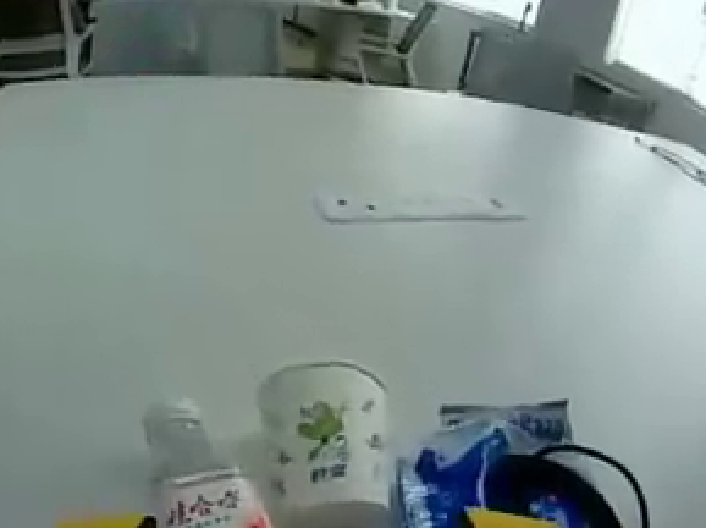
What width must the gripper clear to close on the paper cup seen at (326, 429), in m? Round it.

0.06 m

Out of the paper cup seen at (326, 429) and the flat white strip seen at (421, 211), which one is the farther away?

the flat white strip

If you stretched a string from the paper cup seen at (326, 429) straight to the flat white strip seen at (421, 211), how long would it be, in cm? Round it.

40 cm

